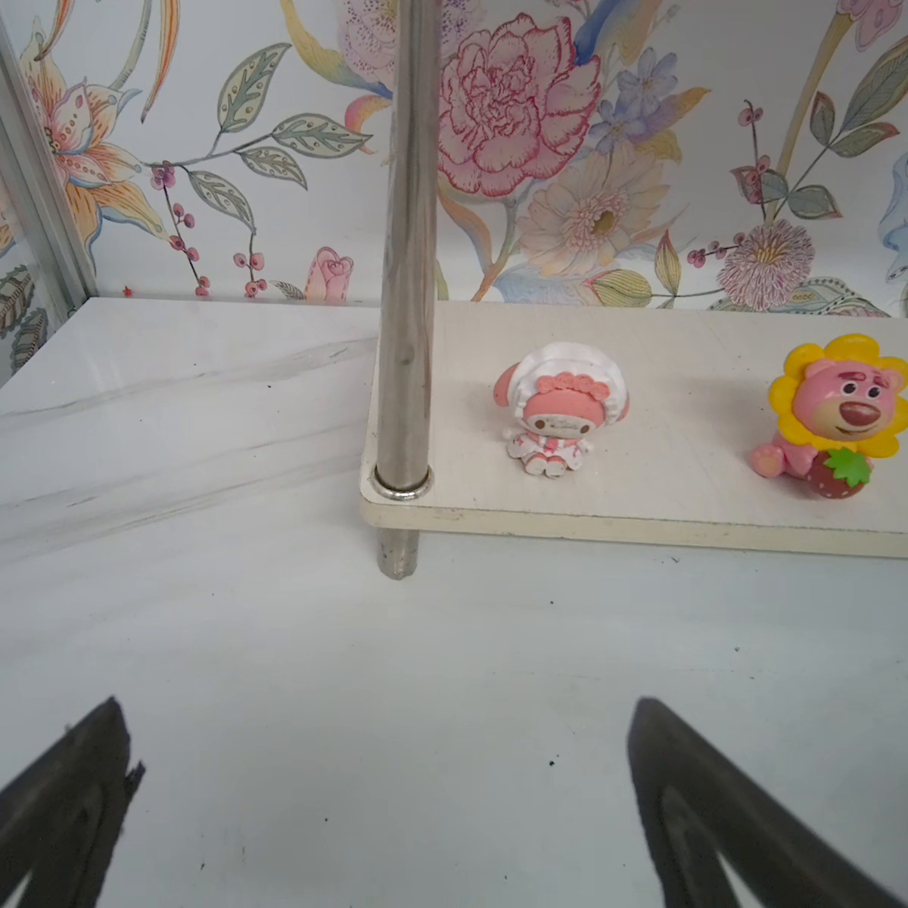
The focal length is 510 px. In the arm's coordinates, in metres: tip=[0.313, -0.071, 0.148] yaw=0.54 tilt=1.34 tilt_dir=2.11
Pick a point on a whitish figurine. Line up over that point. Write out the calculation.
Whitish figurine: pixel (558, 417)
Going straight down, the gripper lands at: (374, 905)
Offset right in the image ≈ 0.078 m
Offset up in the image ≈ 0.138 m
Image right, in the arm's axes = (cos(yaw), sin(yaw)) = (cos(0.54), sin(0.54)) = (0.858, 0.514)
Image up, in the arm's axes = (-sin(yaw), cos(yaw)) = (-0.514, 0.858)
Move = offset right · image right + offset up · image up = 0.078 · (0.858, 0.514) + 0.138 · (-0.514, 0.858) = (-0.004, 0.158) m
Target = tip + move = (0.313, -0.071) + (-0.004, 0.158) = (0.309, 0.087) m
Distance to move = √((-0.004)² + 0.158²) = 0.158 m
Lined up before the move (within 0.02 m)? 0.158 ≥ 0.02, so no
